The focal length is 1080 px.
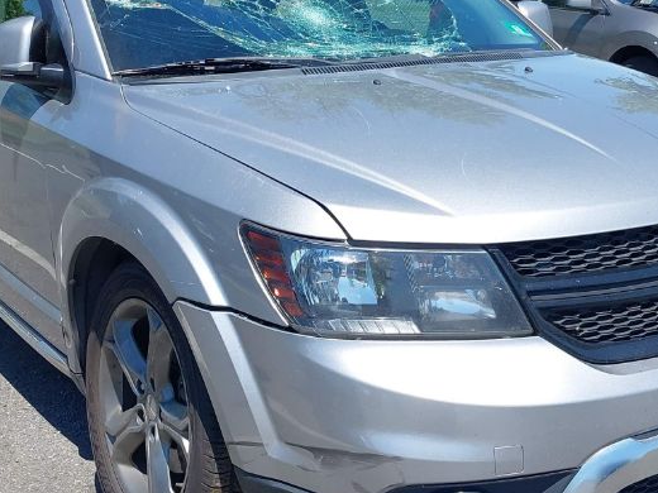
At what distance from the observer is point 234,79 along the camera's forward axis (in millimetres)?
3139

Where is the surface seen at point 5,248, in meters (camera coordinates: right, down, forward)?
(-1.09, 0.01, 3.69)

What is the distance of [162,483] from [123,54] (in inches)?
48.2

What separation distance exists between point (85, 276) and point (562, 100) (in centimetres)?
142

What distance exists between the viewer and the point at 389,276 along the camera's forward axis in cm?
224

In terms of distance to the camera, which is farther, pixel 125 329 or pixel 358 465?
pixel 125 329

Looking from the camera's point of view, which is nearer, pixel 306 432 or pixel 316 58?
pixel 306 432

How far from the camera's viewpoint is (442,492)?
2.22 m

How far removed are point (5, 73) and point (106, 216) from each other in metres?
0.73

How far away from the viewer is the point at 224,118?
275cm

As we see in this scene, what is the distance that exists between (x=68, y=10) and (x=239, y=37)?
52 centimetres

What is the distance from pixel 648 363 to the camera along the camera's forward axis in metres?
2.31

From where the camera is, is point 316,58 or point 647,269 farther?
point 316,58

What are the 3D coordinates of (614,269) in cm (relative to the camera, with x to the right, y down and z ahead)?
(62, 5, 232)

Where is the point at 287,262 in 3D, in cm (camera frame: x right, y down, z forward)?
(-9, 3, 228)

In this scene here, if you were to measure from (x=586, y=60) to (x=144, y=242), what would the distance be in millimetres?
1888

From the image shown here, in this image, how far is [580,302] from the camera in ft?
7.46

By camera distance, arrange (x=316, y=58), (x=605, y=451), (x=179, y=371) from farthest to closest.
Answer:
1. (x=316, y=58)
2. (x=179, y=371)
3. (x=605, y=451)

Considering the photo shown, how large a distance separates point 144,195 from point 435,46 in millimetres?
1400

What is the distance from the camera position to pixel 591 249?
2.31 m

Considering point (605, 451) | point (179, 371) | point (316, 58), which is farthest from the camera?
point (316, 58)

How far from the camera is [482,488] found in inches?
87.3

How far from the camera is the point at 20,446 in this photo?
12.2 feet
